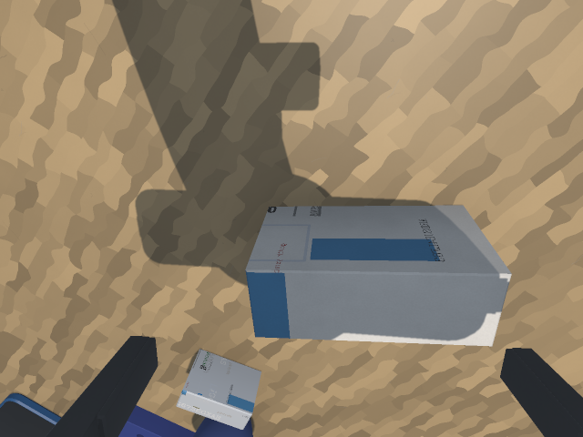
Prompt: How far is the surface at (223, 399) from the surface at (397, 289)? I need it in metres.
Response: 0.169

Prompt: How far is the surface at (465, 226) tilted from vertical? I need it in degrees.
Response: 0

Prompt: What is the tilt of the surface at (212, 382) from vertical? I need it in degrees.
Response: 0

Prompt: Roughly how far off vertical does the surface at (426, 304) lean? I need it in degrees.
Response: 90

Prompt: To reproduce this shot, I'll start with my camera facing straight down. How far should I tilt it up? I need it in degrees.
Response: 28

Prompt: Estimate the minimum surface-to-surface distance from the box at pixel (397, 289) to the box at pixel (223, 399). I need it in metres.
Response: 0.102

